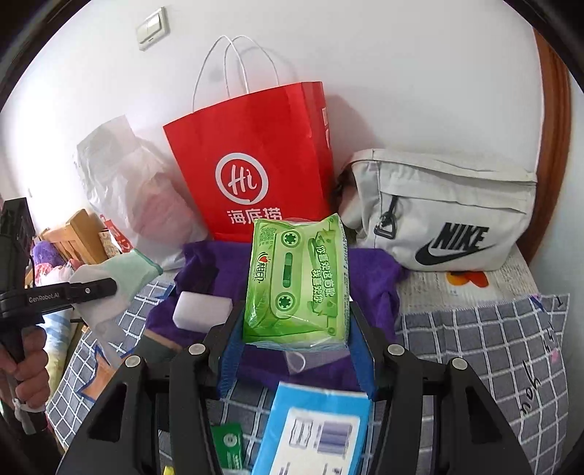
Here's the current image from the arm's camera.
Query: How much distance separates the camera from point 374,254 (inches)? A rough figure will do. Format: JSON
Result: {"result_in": 12}
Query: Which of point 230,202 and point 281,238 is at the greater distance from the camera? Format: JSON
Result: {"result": "point 230,202"}
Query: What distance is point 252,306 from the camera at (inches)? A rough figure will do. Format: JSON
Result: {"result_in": 4}
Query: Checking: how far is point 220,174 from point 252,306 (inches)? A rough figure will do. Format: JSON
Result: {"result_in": 10}
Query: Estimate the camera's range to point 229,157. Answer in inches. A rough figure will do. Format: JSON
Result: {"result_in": 11}
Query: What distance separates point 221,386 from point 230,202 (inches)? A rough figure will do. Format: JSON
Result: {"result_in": 12}
